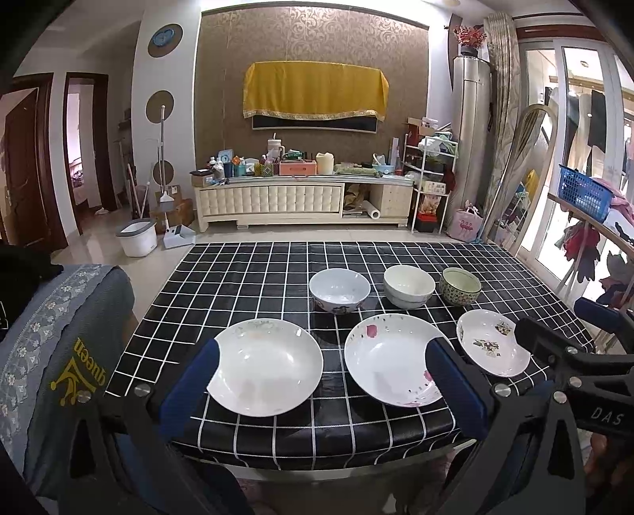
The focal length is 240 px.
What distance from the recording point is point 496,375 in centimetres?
29.9

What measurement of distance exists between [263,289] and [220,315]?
0.11 m

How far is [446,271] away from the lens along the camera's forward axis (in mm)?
511

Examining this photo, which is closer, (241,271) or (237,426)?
(237,426)

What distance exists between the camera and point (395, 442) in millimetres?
241

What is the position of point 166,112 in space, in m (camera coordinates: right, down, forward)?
(-1.321, -1.322, 1.457)

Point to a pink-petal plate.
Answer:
[390,359]

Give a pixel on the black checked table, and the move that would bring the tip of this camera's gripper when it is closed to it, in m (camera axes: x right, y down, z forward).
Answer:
[254, 277], offset (-0.152, -0.009, 0.412)

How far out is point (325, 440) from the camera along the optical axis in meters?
0.25

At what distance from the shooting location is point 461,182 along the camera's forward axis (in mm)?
1729

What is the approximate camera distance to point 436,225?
1.93 m

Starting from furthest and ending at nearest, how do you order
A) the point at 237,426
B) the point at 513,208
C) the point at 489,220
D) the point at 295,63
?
the point at 513,208 → the point at 489,220 → the point at 295,63 → the point at 237,426

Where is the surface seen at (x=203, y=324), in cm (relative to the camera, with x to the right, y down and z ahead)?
(-21.7, 10.7, 40.7)

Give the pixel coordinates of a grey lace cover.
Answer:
[56, 334]

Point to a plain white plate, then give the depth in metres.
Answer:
[266,367], 0.324 metres

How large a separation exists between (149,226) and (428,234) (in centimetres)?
215.9

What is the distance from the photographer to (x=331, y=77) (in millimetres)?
1494

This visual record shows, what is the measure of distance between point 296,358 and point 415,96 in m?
2.29

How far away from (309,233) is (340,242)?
1.08m

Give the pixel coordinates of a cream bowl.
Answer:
(409, 286)

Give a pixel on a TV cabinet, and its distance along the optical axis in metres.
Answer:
(301, 198), 1.738 metres

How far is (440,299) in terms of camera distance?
19.77 inches

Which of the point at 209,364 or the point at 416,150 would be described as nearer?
the point at 209,364
